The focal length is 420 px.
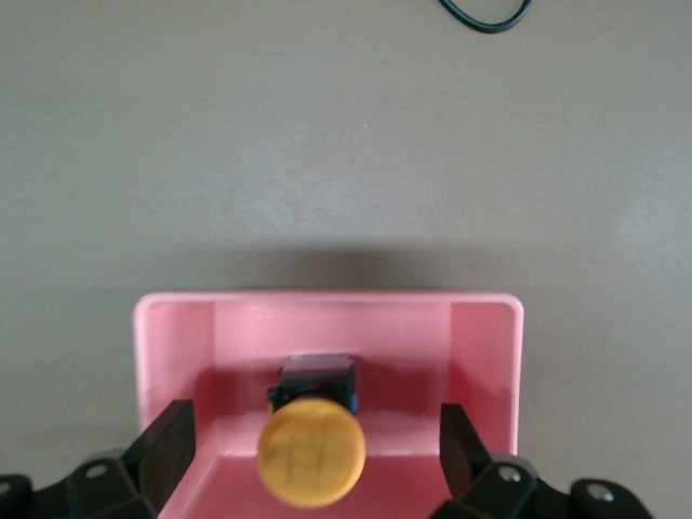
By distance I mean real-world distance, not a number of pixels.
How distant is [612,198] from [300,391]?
7.72 inches

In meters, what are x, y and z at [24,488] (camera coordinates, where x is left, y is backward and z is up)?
(0.078, -0.101, -0.055)

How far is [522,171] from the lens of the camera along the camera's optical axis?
0.226m

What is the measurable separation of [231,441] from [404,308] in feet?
0.392

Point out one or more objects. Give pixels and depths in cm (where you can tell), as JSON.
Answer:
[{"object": "pink bin", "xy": [324, 303]}, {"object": "yellow button", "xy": [311, 451], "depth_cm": 14.6}]

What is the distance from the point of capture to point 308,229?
0.223m

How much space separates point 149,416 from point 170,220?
10.5cm

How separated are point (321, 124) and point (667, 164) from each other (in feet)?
0.629

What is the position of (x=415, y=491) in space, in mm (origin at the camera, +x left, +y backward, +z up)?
(-34, -209, -116)

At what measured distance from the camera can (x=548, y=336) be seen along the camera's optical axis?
0.233 meters

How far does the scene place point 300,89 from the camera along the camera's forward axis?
0.219 meters

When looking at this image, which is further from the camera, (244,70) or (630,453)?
(630,453)

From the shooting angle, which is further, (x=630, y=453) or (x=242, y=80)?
(x=630, y=453)

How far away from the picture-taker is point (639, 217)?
230 millimetres

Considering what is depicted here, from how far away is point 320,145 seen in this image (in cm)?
22.1

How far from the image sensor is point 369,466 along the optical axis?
0.226 m

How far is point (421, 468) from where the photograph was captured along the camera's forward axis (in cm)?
22.4
